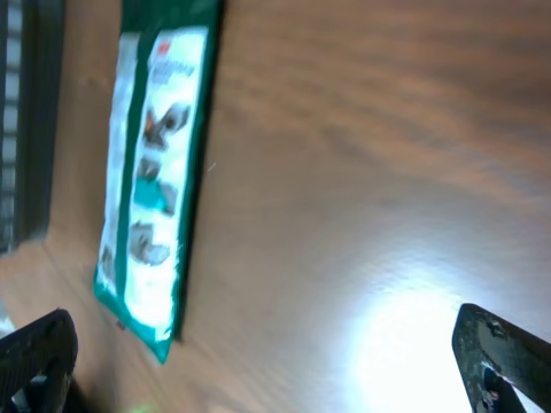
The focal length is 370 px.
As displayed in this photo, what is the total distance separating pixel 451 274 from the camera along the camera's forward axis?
0.561ft

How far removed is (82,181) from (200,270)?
221 mm

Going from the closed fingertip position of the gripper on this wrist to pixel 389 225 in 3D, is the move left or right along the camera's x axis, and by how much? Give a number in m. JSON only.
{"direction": "right", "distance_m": 0.061}

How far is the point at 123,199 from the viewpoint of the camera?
0.315m

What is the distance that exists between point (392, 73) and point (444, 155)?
1.86 inches

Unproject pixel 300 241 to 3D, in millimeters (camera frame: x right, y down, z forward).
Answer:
(14, 21, 224)

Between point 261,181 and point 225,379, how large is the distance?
152 mm

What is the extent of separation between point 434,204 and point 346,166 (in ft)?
0.161

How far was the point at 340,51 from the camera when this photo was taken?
199 mm

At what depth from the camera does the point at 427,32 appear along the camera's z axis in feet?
0.558

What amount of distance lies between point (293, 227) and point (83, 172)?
29.8cm

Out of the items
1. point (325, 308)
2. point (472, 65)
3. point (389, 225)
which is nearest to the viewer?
point (472, 65)

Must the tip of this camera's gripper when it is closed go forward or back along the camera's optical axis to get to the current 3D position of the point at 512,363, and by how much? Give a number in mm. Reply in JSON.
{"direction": "back", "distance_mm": 19}

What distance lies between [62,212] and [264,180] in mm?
343

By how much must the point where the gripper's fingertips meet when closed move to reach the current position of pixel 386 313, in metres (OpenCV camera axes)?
(0.061, 0.020, 0.097)

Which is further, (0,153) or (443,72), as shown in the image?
(0,153)

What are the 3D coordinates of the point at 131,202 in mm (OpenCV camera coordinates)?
(-121, -3, 306)

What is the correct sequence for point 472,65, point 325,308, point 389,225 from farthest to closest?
1. point 325,308
2. point 389,225
3. point 472,65

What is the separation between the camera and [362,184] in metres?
0.196

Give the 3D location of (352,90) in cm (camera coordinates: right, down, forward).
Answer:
(4.0, -6.1, 19.5)

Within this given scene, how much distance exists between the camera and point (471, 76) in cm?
16.0

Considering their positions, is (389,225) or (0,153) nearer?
(389,225)

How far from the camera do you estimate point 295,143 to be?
221mm

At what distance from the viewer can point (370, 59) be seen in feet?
0.618

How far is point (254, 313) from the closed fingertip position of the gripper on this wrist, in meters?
0.163

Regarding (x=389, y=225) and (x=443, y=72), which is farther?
(x=389, y=225)

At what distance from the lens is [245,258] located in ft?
0.834
